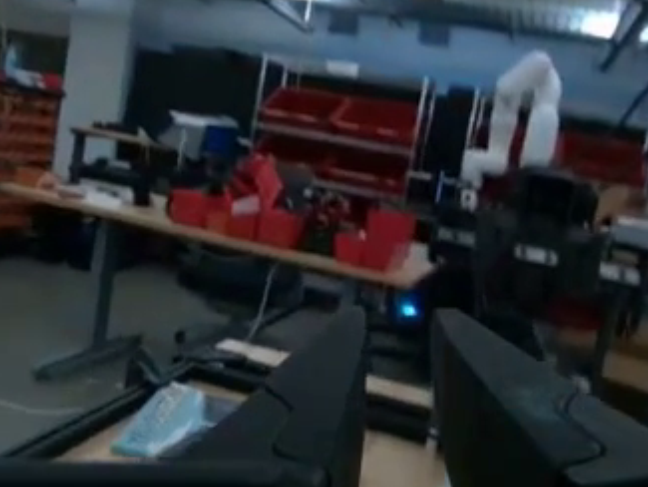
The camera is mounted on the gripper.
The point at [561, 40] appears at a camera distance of 4.1 meters.
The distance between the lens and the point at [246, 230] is 2.7 meters.
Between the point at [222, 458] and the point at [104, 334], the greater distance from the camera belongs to the point at [104, 334].
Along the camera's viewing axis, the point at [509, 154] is 2.1 meters out.
